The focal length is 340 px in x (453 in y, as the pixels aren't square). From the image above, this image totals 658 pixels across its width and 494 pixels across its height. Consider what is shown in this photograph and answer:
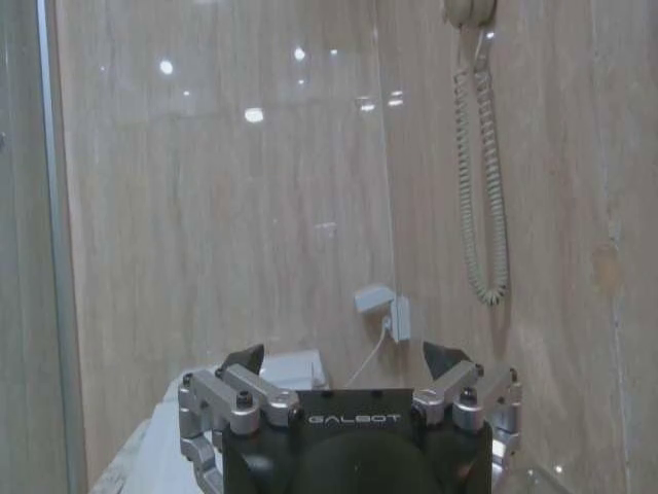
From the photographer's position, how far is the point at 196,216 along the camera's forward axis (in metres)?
0.86

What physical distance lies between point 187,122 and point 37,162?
381mm

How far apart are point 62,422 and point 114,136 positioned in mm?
575

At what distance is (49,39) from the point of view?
2.781 feet

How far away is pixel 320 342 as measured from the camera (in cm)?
86.7

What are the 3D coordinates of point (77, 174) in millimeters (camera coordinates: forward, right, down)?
(852, -670, -158)

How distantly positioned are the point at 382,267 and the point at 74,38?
0.93 m

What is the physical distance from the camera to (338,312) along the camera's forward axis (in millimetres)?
873

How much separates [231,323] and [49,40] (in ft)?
2.39

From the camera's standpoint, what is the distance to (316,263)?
87.1cm

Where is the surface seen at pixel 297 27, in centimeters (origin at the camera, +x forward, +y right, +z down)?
(87.9, -9.6, -45.6)

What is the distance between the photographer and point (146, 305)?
0.85 metres

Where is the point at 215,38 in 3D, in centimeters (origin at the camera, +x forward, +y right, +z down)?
(86.8, -31.3, -42.9)

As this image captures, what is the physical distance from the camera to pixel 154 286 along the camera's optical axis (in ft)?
2.80

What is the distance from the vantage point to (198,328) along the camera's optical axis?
85.5 cm

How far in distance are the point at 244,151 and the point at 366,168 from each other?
324 millimetres

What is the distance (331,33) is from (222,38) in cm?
29.0

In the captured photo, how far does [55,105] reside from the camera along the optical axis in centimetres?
84.9
